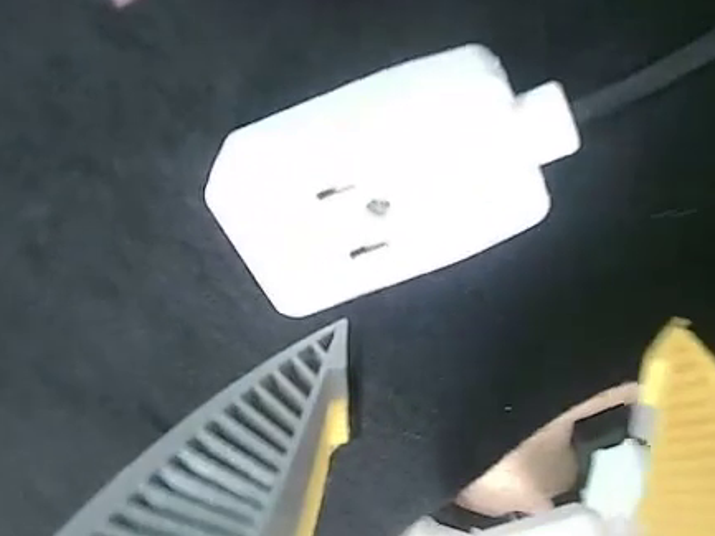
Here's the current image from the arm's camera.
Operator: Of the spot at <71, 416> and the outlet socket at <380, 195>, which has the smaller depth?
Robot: outlet socket at <380, 195>
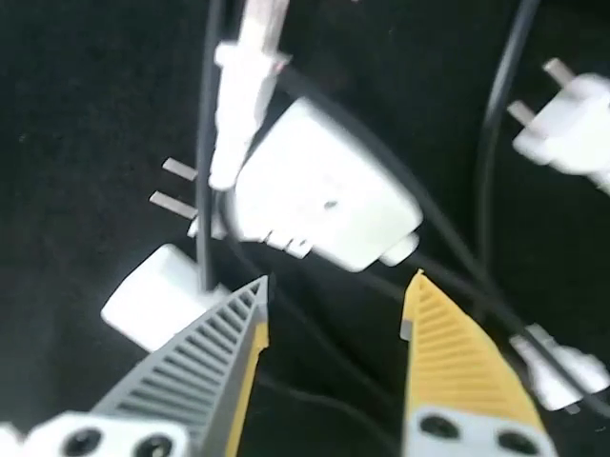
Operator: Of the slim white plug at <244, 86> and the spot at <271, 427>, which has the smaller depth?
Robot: slim white plug at <244, 86>
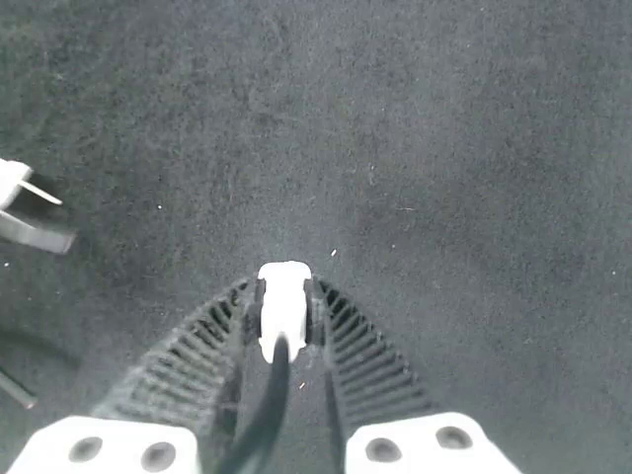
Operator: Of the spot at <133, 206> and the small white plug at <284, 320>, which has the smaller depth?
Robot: small white plug at <284, 320>
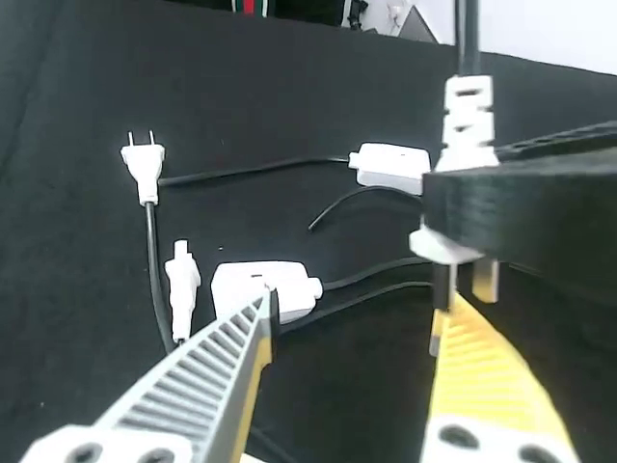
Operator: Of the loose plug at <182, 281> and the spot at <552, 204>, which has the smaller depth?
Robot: spot at <552, 204>
